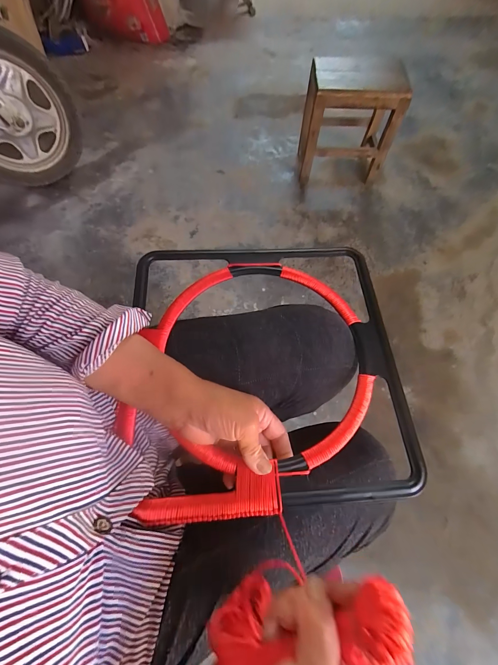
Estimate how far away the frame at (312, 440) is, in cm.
34.2
